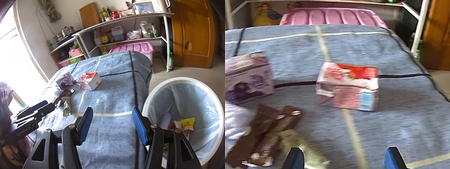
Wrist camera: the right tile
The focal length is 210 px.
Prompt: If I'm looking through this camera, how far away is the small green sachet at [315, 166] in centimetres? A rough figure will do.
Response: 19cm

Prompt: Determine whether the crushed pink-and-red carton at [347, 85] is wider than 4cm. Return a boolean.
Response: True

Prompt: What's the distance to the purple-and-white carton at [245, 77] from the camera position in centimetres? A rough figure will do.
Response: 24cm

